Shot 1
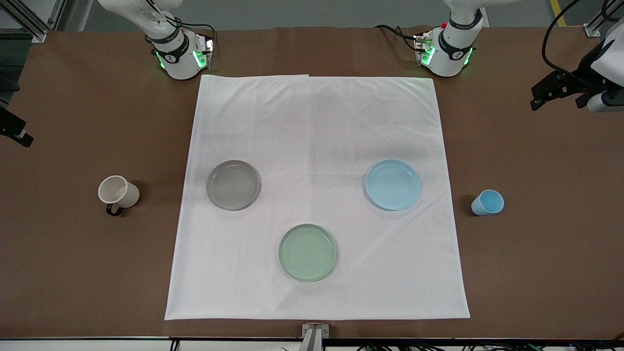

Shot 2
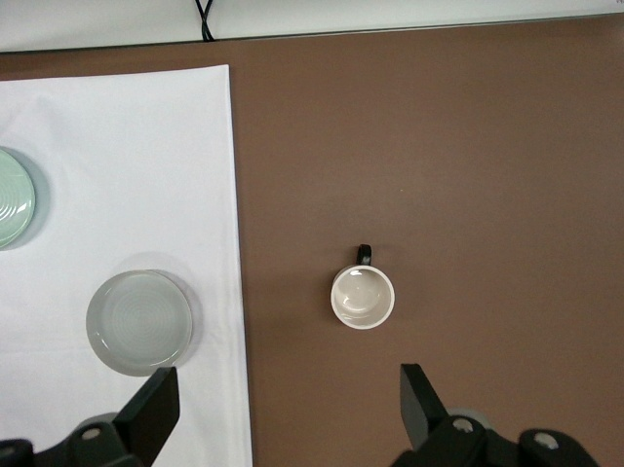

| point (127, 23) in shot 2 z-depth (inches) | 26 |
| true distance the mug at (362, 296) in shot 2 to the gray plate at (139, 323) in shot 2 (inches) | 15 |
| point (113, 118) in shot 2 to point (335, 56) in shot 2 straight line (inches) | 16 |
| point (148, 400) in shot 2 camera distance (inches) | 5 |
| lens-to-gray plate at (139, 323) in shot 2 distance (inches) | 26 |
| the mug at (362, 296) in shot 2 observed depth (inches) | 25 |
